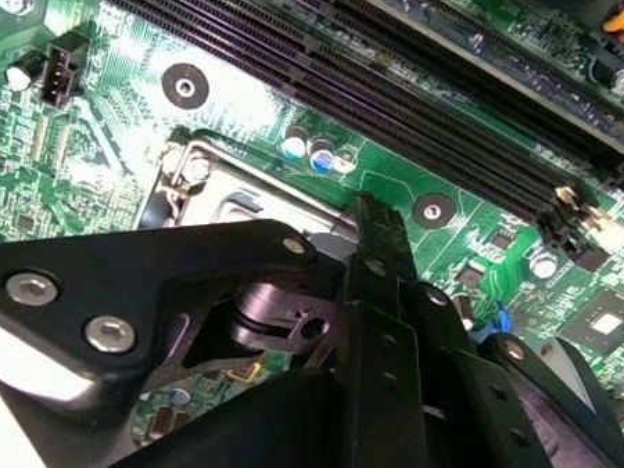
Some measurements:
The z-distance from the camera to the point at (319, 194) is 157 mm.
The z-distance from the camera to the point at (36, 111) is 150 mm.
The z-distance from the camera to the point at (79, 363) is 65 mm.
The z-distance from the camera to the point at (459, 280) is 168 mm.
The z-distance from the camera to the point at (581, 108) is 115 mm.
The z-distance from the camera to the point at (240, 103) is 144 mm.
